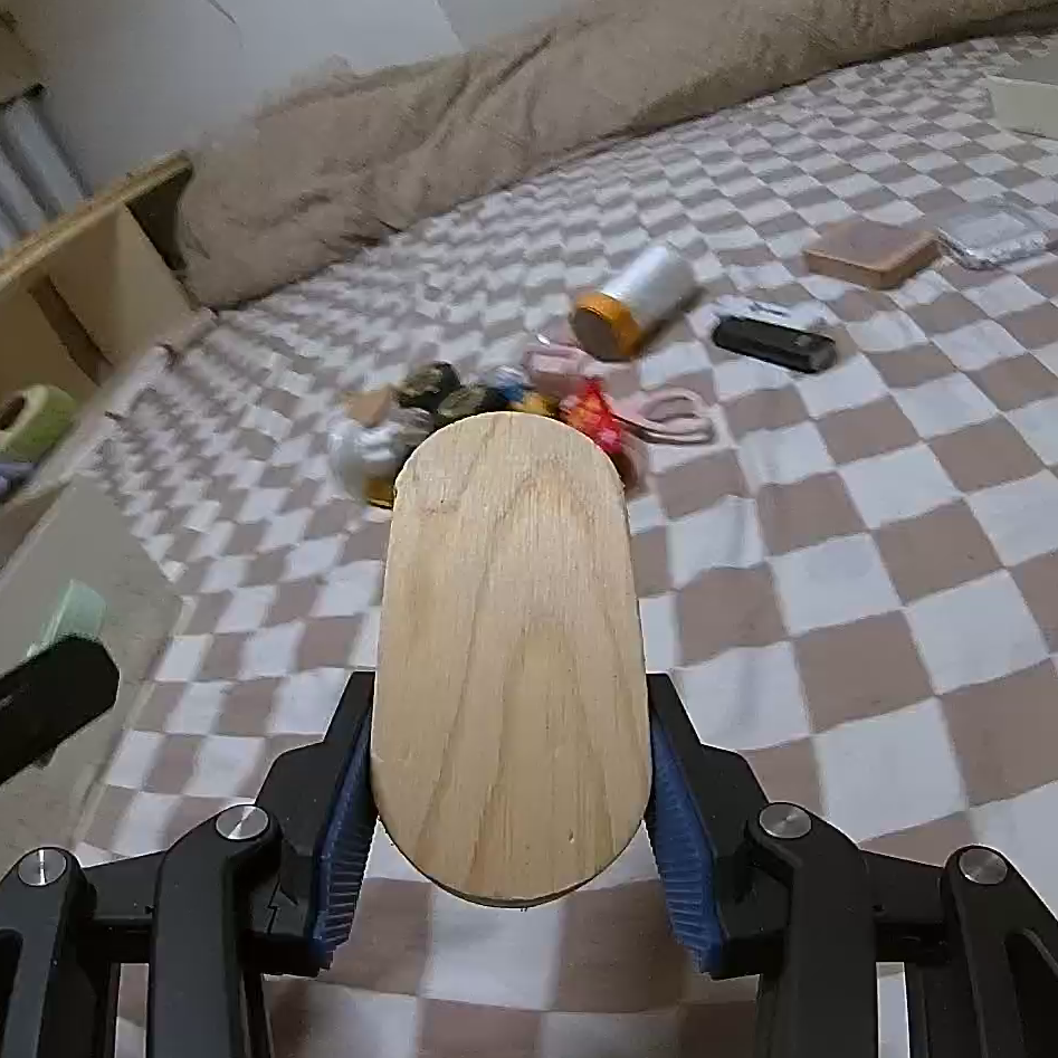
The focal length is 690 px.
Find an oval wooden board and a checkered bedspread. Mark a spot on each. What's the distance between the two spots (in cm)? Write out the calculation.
Oval wooden board: pixel (512, 665), depth ~ 10.6 cm
Checkered bedspread: pixel (1009, 598), depth ~ 17.6 cm
Gap in the image plane ~ 15.7 cm
Depth gap = 17.6 - 10.6 = 7.0 cm
Total distance = sqrt(gap in the image plane**2 + depth gap**2) = sqrt(15.7**2 + 7.0**2) = 17.2 cm
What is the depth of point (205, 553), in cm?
47.6
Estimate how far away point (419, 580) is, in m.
0.116
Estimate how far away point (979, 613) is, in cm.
17.9
